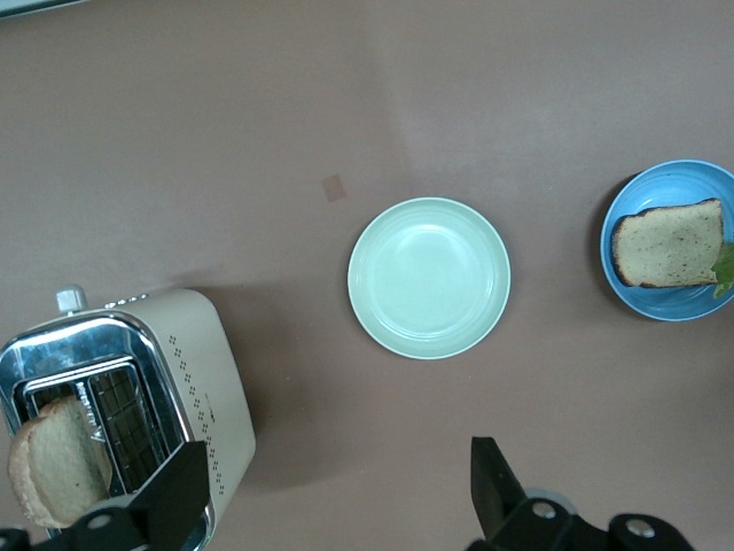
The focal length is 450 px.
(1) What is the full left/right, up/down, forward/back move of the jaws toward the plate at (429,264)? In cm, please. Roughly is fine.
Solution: right by 8 cm, up by 5 cm, forward by 40 cm
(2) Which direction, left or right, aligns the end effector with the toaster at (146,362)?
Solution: left
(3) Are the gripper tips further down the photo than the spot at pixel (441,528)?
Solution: no
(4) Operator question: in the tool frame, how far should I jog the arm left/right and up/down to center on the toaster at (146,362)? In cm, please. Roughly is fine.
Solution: left by 19 cm, down by 3 cm
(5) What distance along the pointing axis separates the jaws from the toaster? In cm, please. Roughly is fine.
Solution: 22 cm
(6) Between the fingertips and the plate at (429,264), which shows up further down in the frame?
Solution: the fingertips
